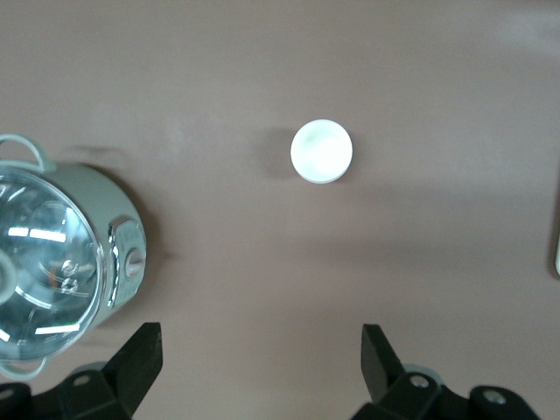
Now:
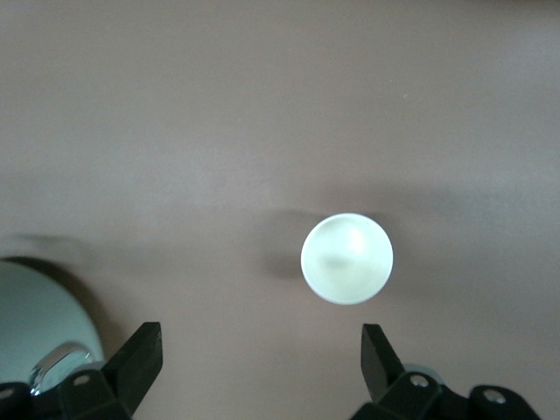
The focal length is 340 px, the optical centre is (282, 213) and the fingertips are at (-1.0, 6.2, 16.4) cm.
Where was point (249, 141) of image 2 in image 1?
[252, 75]
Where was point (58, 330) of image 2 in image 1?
[117, 205]
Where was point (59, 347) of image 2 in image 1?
[120, 216]
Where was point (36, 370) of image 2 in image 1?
[110, 226]
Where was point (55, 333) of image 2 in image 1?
[116, 207]
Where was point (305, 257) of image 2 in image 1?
[294, 150]
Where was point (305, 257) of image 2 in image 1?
[293, 150]
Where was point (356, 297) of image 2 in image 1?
[329, 177]
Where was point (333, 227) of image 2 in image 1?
[312, 131]
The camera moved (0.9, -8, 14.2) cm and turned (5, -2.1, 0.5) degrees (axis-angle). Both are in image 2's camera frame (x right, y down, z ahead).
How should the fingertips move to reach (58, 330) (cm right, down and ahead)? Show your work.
Same point in image 1: (117, 205)
Lens distortion: small
Corrected for the turn = (117, 205) rotated by (-5, 2.1, -0.5) degrees = (132, 236)
Disparity in y = 236 - 330 = -94 px
Pixels from centre = 236 - 213 = 23 px
Depth = (focal length * move down - pixels from centre * move ahead) / disparity = (340 * (-8) - 23 * 14.2) / (-94) = (-2720 - 326.6) / (-94) = -3046.6 / (-94) = 32.4 cm
Right of the camera: about -21.7 cm
Down from the camera: about 11.2 cm
From the fingertips = (right, down, depth) - fingertips = (-21.7, 11.2, 32.4) - (-1.0, 6.2, 16.4) = (-20.7, 5.0, 16.0) cm
Would closing now pinch that exact spot? no
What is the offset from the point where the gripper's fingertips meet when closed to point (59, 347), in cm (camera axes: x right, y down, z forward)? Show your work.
Same point in image 1: (120, 216)
Lens distortion: small
Corrected for the turn = (120, 216) rotated by (-5, 2.1, -0.5) degrees = (134, 247)
Disparity in y = 247 - 347 = -100 px
Pixels from centre = 247 - 213 = 34 px
Depth = (focal length * move down - pixels from centre * move ahead) / disparity = (340 * (-8) - 34 * 14.2) / (-100) = (-2720 - 482.8) / (-100) = -3202.8 / (-100) = 32.0 cm
Right of the camera: about -21.3 cm
Down from the camera: about 12.8 cm
From the fingertips = (right, down, depth) - fingertips = (-21.3, 12.8, 32.0) - (-1.0, 6.2, 16.4) = (-20.3, 6.6, 15.6) cm
Would closing now pinch that exact spot? no
